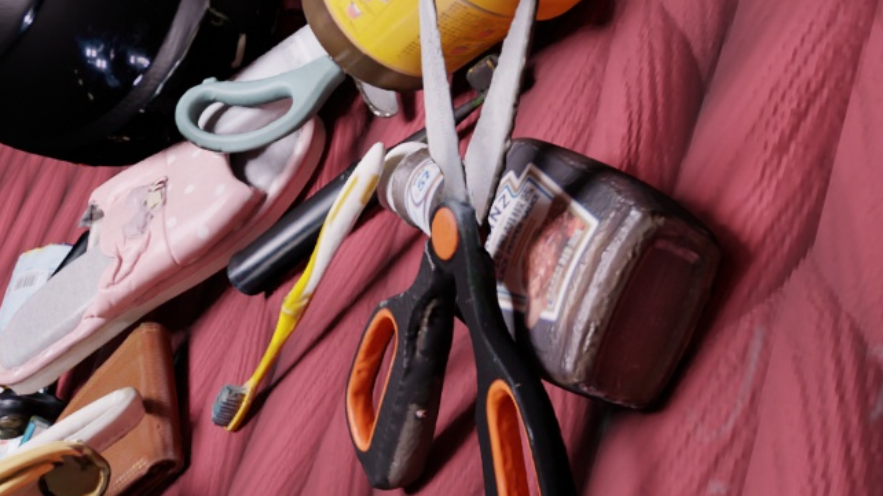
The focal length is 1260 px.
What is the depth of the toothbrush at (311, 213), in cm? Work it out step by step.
Opposite edges: (231, 287), (495, 65)
Real size across the view ≈ 17.4 cm
Apparent size = √((495 − 231)² + (287 − 65)²) = 345 px
Distance = focal length × real size / apparent size = 1260 × 17.4 / 345 = 63.5 cm
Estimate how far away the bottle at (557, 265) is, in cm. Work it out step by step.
Opposite edges: (383, 175), (696, 331)
Real size across the view ≈ 13.8 cm
Apparent size = √((696 − 383)² + (331 − 175)²) = 350 px
Distance = focal length × real size / apparent size = 1260 × 13.8 / 350 = 49.7 cm
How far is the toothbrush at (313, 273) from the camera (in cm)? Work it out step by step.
Opposite edges: (381, 144), (219, 427)
Real size across the view ≈ 15.7 cm
Apparent size = √((381 − 219)² + (427 − 144)²) = 326 px
Distance = focal length × real size / apparent size = 1260 × 15.7 / 326 = 60.7 cm
